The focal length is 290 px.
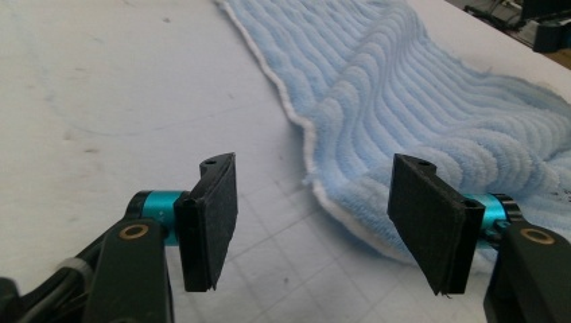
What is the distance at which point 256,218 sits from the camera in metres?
0.135

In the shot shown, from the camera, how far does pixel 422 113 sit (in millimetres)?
231

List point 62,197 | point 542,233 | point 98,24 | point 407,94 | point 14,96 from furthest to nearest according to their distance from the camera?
point 407,94 → point 98,24 → point 14,96 → point 62,197 → point 542,233

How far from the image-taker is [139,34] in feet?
0.686

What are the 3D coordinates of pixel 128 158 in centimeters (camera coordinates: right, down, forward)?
(-7.5, -0.2, 13.8)

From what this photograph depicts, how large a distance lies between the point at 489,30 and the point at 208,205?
578 millimetres

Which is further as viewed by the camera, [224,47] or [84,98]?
[224,47]

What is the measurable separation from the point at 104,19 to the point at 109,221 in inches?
6.66

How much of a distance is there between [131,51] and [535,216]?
0.900 ft

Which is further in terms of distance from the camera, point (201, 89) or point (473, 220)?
point (201, 89)

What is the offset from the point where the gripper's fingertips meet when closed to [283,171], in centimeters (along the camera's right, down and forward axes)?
(-1.1, -0.2, 4.4)

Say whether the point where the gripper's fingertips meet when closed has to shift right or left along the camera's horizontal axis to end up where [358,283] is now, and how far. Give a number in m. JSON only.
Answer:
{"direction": "right", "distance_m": 0.022}

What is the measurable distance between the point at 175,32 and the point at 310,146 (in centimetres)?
14.4

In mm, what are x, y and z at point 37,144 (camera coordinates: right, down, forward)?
(-112, -8, 131)

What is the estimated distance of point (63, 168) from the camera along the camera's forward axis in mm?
126

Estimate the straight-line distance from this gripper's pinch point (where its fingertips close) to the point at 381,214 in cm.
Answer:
3.8

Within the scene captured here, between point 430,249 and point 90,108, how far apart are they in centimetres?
16.8

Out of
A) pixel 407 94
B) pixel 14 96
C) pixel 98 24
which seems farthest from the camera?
pixel 407 94

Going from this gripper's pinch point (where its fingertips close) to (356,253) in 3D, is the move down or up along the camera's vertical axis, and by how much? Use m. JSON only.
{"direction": "down", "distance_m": 0.035}

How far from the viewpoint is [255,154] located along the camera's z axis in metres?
0.161

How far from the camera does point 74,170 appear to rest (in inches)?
5.02

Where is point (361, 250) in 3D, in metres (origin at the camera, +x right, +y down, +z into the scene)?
(0.035, 0.041, 0.133)

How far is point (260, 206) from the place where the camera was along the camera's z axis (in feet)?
0.458

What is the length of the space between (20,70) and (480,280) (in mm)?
256

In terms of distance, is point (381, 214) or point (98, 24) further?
point (98, 24)

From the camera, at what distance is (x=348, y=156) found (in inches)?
6.95

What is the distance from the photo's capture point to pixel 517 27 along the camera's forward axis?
2.626 meters
